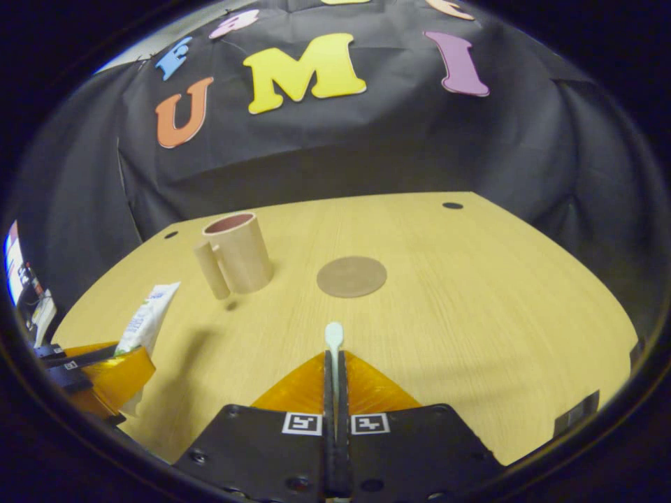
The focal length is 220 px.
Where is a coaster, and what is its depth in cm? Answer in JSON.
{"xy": [352, 276], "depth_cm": 29.8}
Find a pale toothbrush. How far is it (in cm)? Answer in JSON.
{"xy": [333, 341], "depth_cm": 14.0}
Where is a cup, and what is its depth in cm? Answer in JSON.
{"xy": [235, 253], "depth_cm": 26.5}
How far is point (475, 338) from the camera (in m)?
0.180
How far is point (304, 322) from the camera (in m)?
0.234
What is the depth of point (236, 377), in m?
0.170
